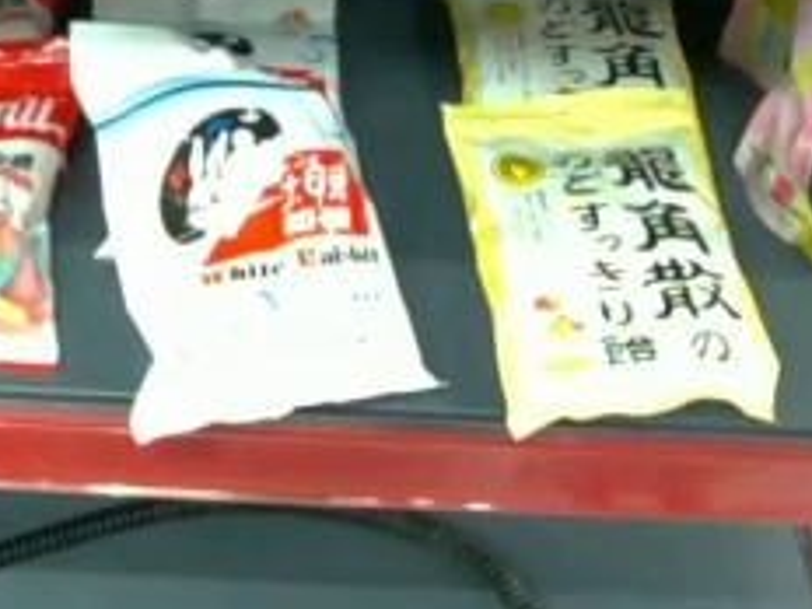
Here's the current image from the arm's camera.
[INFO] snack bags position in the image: (243, 208)
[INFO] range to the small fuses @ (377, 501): Not visible.
